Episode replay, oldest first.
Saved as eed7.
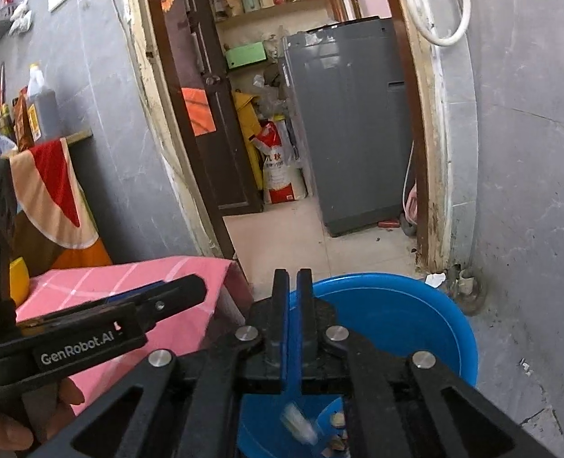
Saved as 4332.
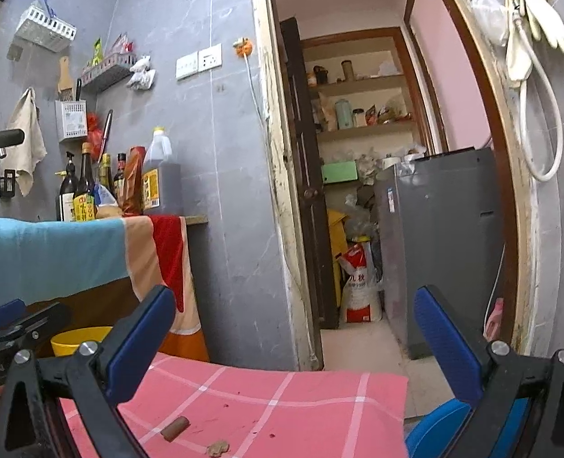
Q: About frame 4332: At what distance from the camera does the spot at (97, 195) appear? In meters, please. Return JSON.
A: {"result_m": 0.669}
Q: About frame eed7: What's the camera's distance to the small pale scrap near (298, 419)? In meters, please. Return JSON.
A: {"result_m": 0.364}
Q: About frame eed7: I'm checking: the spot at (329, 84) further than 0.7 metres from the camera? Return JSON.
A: {"result": true}
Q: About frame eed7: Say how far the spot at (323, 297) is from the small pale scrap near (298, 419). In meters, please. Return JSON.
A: {"result_m": 0.213}
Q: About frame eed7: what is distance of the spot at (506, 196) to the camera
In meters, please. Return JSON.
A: {"result_m": 0.521}
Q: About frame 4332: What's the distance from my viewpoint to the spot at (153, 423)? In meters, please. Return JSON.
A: {"result_m": 0.245}
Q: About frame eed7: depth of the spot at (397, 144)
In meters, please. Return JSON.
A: {"result_m": 1.004}
